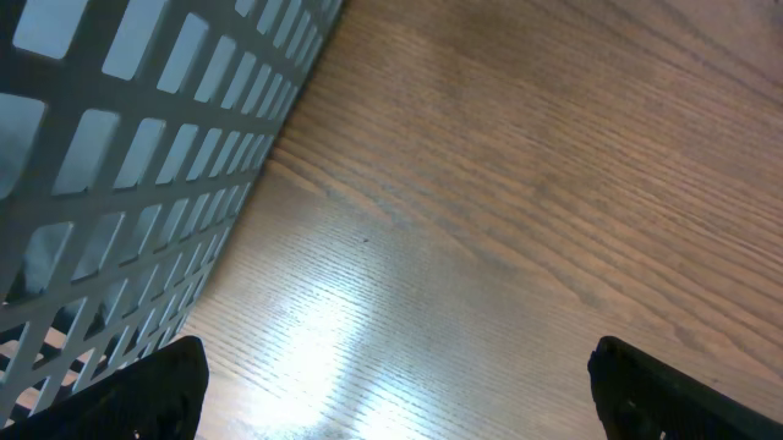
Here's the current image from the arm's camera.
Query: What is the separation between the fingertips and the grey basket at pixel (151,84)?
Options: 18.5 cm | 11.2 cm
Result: 11.2 cm
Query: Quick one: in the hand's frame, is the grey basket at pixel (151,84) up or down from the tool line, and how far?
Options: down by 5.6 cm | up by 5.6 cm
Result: up by 5.6 cm
